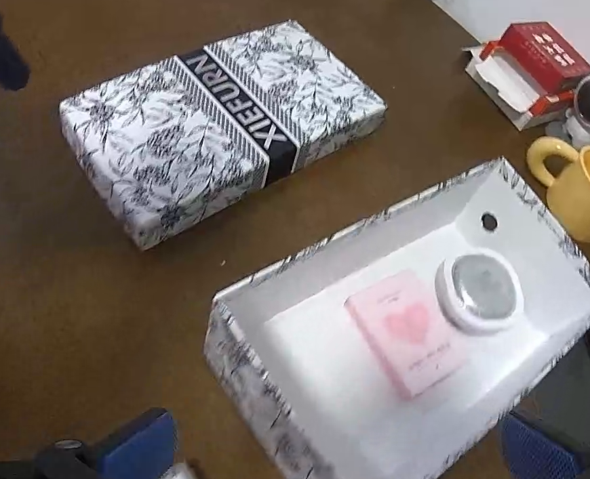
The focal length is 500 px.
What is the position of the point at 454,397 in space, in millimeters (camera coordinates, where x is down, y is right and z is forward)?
(125, 126, 377)

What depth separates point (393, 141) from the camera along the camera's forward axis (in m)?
0.515

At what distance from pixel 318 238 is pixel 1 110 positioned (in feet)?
1.075

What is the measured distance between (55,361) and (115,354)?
45 millimetres

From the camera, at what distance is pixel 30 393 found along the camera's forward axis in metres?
0.306

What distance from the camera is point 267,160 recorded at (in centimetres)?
41.2

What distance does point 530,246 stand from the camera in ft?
1.321

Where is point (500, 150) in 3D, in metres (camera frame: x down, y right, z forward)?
(-0.109, 0.239, 0.557)

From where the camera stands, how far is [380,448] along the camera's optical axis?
344mm

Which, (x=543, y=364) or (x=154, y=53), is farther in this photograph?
(x=154, y=53)

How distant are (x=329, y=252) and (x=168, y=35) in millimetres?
341

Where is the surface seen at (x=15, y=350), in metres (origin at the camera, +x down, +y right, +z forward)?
(0.074, -0.203, 0.317)

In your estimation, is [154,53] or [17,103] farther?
[154,53]

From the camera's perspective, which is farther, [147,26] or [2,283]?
[147,26]

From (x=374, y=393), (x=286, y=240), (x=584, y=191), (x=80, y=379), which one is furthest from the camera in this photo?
(x=584, y=191)

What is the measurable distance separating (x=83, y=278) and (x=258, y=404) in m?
0.170

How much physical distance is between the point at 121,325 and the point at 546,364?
305 millimetres

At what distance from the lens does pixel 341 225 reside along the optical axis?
441 millimetres

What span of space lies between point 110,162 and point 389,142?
27.9 centimetres

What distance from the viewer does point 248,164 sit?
404 millimetres

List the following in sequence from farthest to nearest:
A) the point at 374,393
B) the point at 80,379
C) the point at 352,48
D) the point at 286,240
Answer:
the point at 352,48, the point at 286,240, the point at 374,393, the point at 80,379

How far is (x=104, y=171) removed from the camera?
369mm

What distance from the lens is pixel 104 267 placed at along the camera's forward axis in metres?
0.367
